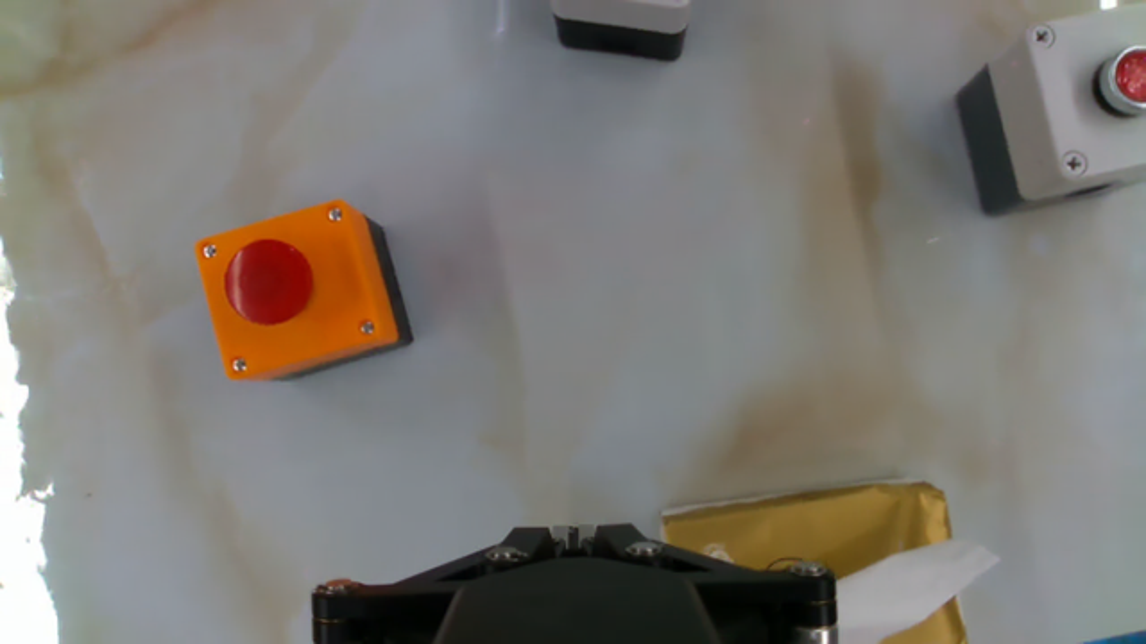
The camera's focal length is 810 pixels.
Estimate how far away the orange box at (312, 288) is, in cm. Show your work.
Physical size ≈ 9.4 cm
Opposite edges: (212, 316), (393, 267)
Size in the image = √((393 − 212)² + (316 − 267)²) = 188 px
Depth = focal length × physical size / size in the image = 810 × 9.4 / 188 = 40.5 cm
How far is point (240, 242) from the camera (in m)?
0.40
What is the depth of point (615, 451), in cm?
44.7
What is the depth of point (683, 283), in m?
0.45
